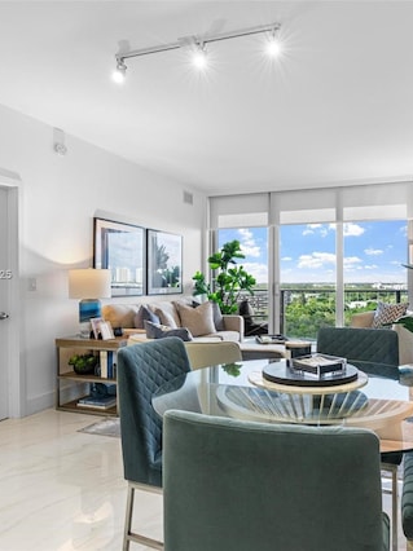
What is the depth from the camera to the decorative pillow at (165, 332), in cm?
362.5
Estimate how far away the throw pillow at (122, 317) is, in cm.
470.1
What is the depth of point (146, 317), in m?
4.738
